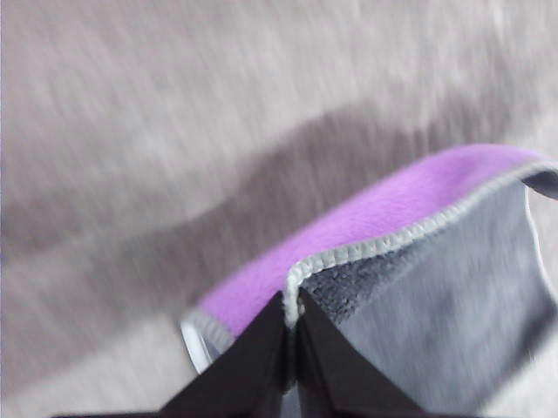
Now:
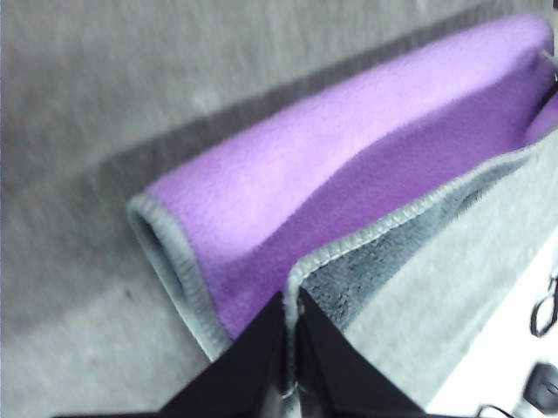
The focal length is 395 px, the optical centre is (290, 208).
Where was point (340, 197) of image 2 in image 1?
hidden
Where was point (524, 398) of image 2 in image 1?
out of view
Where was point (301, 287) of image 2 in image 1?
on the gripper
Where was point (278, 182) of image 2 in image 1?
hidden
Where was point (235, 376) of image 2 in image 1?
on the gripper
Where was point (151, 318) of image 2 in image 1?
out of view
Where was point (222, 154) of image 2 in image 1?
hidden
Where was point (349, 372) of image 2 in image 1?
on the gripper
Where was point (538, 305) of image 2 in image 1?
out of view
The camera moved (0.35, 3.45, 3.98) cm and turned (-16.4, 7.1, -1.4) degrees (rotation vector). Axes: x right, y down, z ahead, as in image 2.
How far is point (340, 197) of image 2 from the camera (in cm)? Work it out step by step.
Same point in image 1: hidden, so can't triangulate
Depth by eye: about 15.7 cm
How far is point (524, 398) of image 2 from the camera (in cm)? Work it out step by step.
Same point in image 1: out of view, so can't triangulate
Depth by eye: about 50.6 cm
